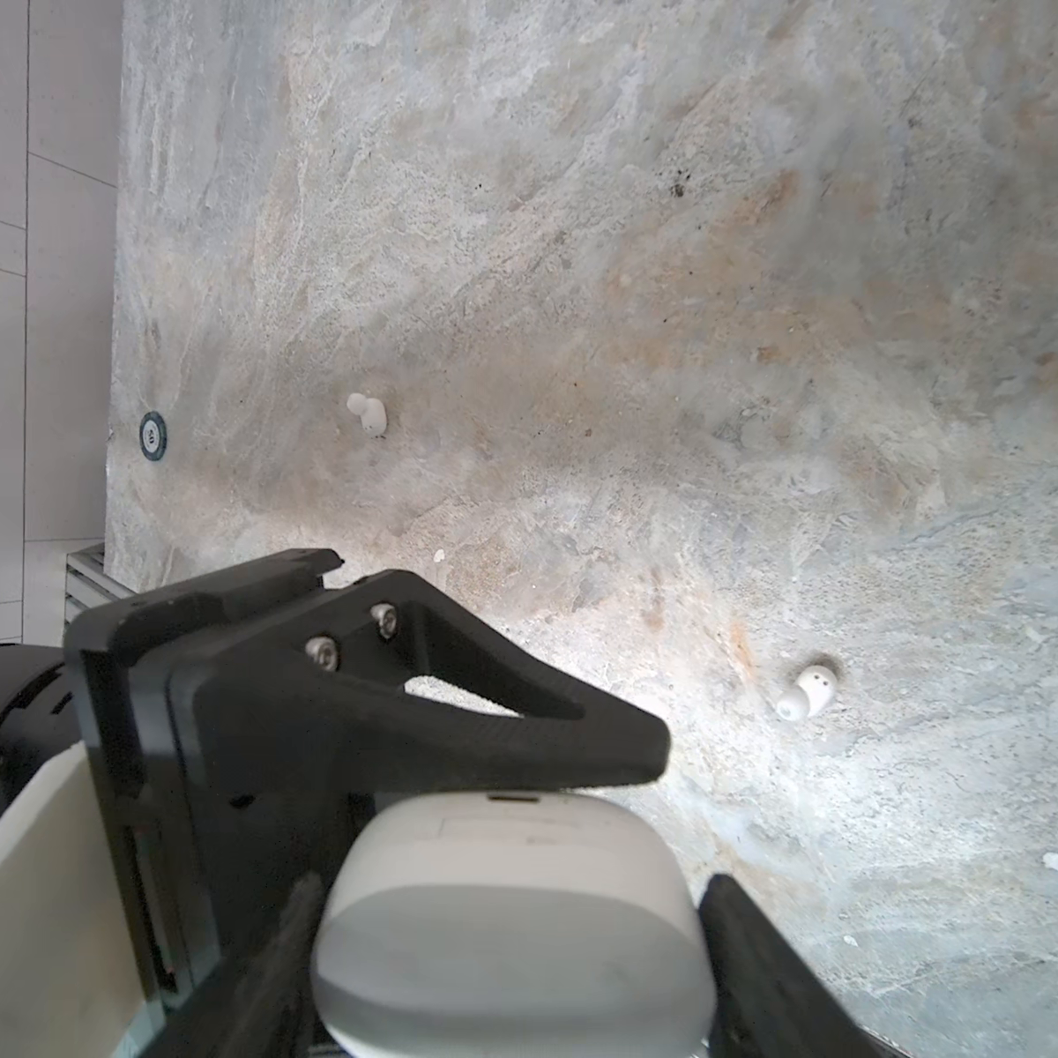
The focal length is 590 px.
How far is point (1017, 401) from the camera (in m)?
0.216
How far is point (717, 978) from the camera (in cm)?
8.2
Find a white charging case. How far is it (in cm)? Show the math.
Pixel: (509, 880)
Edges: (320, 925), (700, 925)
Size in the image = 700 - 320 = 380 px
Real size ≈ 5.2 cm
Depth = focal length · real size / size in the image = 590 · 5.2 / 380 = 8.1 cm
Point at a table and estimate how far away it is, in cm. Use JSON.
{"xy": [967, 320], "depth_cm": 22.1}
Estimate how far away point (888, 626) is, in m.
0.244
